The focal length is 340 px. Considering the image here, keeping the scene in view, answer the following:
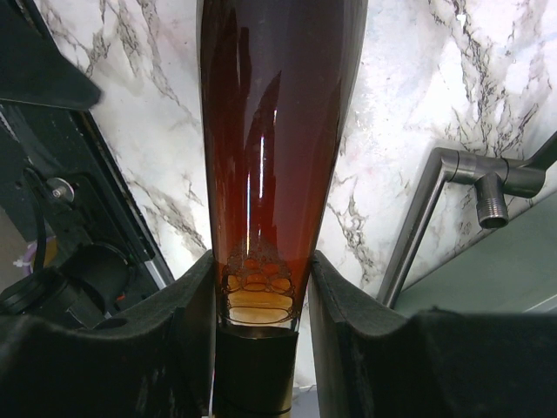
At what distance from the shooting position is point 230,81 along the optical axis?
0.112 m

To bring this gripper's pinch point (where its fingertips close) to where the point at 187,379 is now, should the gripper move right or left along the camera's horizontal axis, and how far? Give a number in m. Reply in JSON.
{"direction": "left", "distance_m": 0.017}

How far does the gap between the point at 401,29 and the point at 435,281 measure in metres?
0.224

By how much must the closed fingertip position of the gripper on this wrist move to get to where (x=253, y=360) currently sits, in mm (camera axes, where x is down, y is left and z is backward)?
(34, 4, 28)

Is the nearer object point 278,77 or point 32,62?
point 278,77

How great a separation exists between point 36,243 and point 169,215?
16.1cm

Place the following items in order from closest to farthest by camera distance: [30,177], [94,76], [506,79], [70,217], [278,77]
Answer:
[278,77], [506,79], [94,76], [30,177], [70,217]

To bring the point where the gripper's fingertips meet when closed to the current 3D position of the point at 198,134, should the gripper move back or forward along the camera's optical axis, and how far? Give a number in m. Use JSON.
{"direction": "forward", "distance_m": 0.154}

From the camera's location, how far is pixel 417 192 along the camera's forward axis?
30.3 cm

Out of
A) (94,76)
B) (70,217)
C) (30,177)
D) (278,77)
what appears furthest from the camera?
(70,217)

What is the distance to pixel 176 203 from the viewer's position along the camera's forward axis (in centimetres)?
33.7

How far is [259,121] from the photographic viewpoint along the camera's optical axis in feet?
0.361

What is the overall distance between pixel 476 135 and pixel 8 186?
1.455 ft

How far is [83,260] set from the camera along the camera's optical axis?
12.63 inches

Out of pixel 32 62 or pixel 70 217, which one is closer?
pixel 32 62

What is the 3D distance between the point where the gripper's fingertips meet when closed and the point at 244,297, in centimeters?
3.1

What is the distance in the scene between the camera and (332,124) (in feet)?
0.394

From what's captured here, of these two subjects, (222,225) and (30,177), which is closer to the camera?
(222,225)

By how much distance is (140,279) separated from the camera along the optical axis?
0.379m

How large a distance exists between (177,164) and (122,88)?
7.8 cm

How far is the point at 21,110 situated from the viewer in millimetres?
306

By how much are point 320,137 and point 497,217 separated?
0.654 ft

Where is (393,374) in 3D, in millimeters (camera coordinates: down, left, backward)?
(19, -13, -40)

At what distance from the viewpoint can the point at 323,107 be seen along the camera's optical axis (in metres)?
0.117

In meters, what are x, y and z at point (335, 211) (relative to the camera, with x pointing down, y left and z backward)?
(0.000, -0.052, -0.326)

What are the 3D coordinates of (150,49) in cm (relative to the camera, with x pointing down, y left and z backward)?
(-13.2, 10.6, -27.4)

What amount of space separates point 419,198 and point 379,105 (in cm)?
8.7
